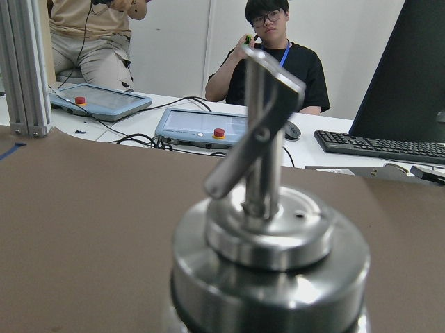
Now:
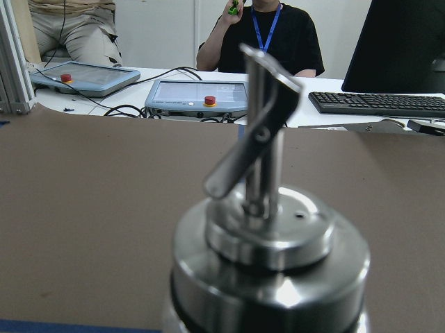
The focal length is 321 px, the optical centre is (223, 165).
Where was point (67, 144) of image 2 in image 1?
[81, 171]
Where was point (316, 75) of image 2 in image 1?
[320, 112]
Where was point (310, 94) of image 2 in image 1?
[316, 132]
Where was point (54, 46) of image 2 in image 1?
[69, 66]
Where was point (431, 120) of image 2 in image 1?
[433, 166]
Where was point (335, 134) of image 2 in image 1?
[341, 178]
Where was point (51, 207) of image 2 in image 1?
[64, 235]
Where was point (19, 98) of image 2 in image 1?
[37, 122]
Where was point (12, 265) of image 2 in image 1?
[22, 294]
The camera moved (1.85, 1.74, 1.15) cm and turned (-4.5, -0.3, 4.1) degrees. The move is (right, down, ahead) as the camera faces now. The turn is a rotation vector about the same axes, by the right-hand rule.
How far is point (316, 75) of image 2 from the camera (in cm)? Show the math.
Match in image 1: (320, 112)
Lens distortion: small
With the camera's turn undone = (320, 112) rotated by (4.5, 0.3, -4.1) degrees = (318, 79)
Shift in y = 79 - 75 = 4 px, too small to triangulate
Depth ≈ 153.2 cm
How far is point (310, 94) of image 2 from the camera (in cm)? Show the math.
Match in image 1: (316, 132)
Lens distortion: small
With the camera's turn undone = (316, 132) rotated by (4.5, 0.3, -4.1) degrees = (315, 99)
Shift in x = 315 - 310 = 5 px, too small to triangulate
Depth ≈ 102.3 cm
